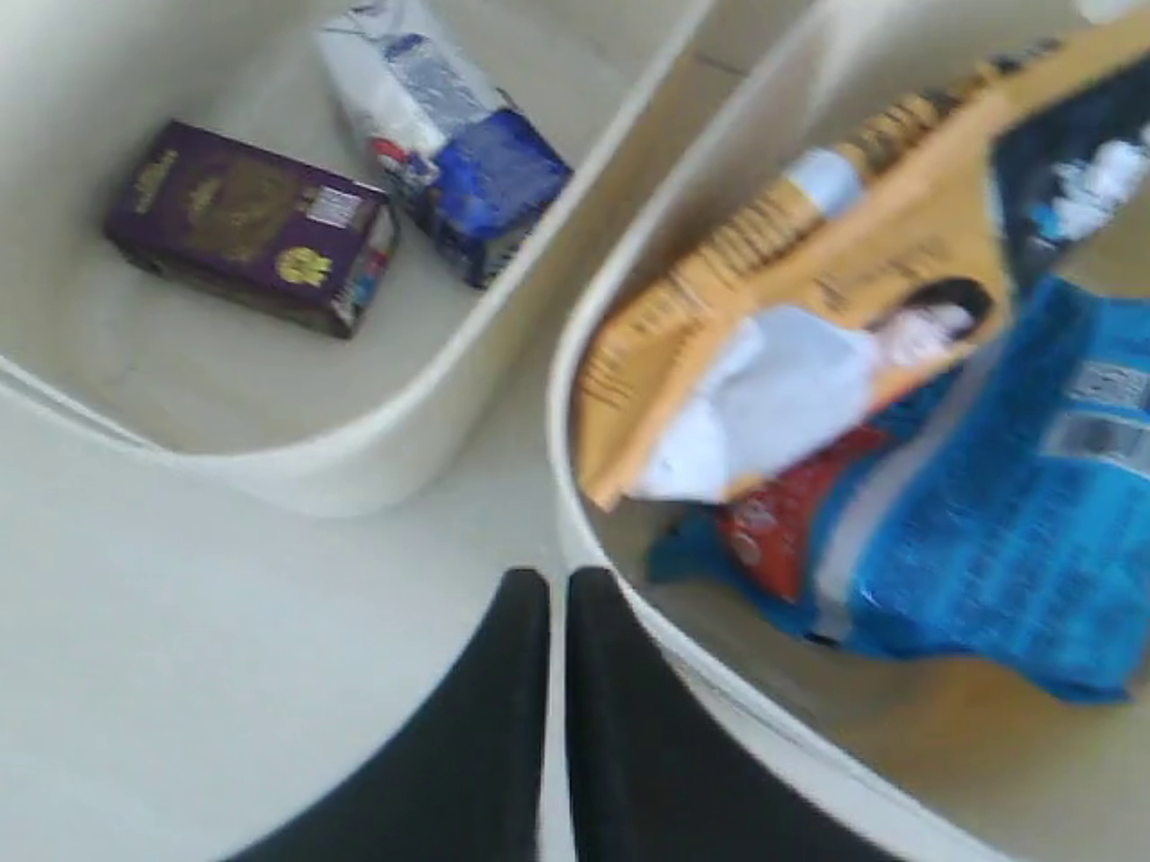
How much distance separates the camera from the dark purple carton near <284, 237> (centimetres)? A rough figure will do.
30
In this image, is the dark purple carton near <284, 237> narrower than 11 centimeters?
Yes
